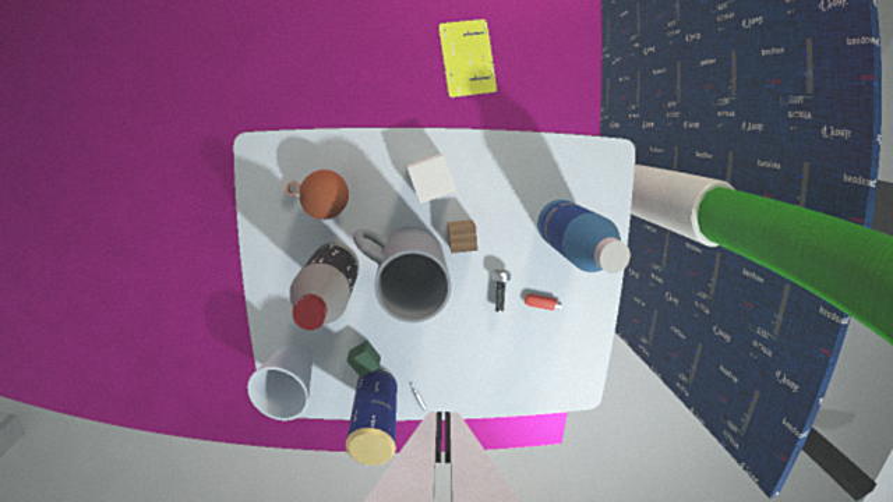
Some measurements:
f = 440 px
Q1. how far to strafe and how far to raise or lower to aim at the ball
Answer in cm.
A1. 12.2 cm to the left, 2.9 cm up

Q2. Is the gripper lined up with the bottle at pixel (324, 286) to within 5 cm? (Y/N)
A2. N

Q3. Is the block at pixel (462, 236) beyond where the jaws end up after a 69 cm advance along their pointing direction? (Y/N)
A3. N

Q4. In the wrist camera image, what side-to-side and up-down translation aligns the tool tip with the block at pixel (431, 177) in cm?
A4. 1.3 cm to the left, 4.3 cm up

